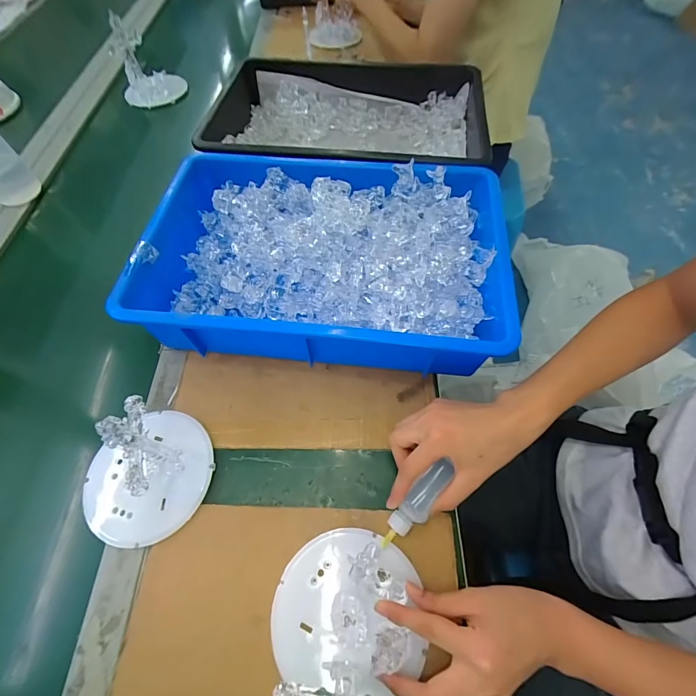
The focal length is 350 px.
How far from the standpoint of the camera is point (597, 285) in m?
1.176

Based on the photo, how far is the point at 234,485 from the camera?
35.7 cm

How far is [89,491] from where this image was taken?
1.165ft

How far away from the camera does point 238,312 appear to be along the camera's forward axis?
0.431 metres

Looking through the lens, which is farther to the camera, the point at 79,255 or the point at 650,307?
the point at 79,255

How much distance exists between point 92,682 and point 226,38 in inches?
92.74

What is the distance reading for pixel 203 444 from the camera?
1.216ft

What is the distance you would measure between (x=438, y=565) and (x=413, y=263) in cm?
30.3

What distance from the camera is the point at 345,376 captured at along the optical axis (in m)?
0.412

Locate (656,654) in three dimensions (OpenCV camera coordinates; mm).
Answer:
(223, 222, 252)

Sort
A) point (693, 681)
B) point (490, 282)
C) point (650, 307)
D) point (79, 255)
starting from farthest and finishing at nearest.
1. point (79, 255)
2. point (490, 282)
3. point (650, 307)
4. point (693, 681)

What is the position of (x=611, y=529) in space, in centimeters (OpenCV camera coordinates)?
(26.2, 18.0, 34.7)

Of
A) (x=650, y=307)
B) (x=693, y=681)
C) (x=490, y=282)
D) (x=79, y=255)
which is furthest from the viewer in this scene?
(x=79, y=255)

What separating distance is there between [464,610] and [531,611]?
0.165 feet

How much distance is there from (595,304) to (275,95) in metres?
1.169

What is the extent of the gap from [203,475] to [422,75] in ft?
2.235

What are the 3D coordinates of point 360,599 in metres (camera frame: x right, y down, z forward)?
(0.010, 0.210, 0.291)

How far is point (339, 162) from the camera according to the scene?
462mm

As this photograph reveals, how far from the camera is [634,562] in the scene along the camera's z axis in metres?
0.326

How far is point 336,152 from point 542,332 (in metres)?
1.030

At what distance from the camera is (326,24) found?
35.66 inches

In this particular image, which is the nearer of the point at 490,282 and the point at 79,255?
the point at 490,282
